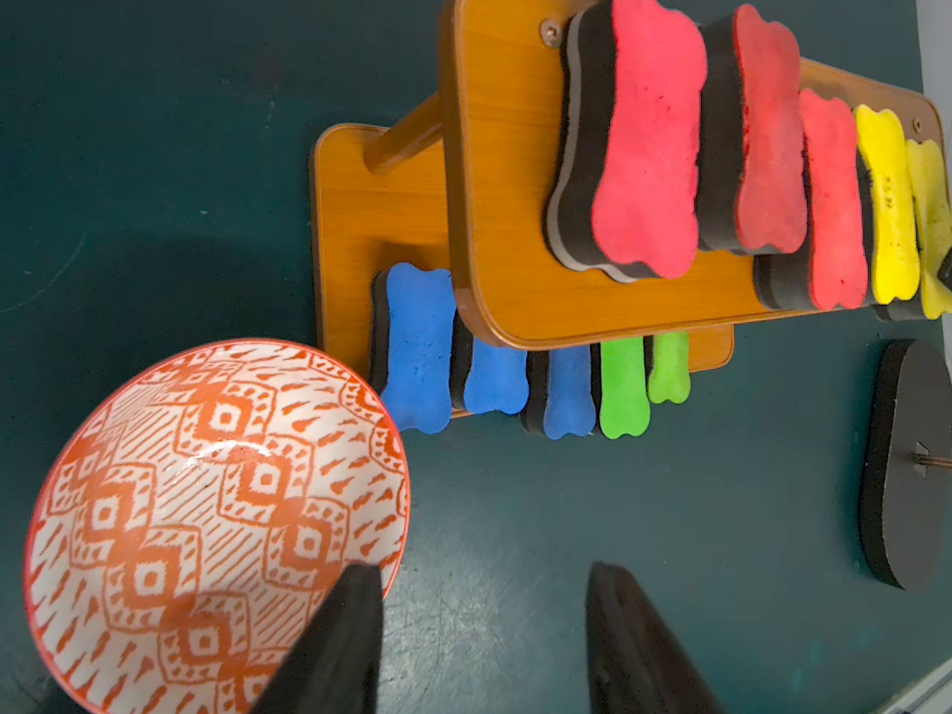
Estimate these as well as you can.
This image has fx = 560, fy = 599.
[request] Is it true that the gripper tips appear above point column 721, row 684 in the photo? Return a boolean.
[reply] True.
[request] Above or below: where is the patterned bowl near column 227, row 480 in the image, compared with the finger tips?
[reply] The patterned bowl near column 227, row 480 appears above the finger tips in the image.
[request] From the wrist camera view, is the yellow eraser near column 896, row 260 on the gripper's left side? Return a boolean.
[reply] false
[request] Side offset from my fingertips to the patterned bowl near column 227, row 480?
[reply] 0.103 metres to the left, more or less.
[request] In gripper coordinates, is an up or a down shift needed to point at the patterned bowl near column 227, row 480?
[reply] It's down in the gripper's frame.
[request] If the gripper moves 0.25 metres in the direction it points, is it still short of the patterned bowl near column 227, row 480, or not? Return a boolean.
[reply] false
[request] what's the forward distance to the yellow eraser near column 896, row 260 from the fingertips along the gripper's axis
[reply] About 0.125 metres, forward only.
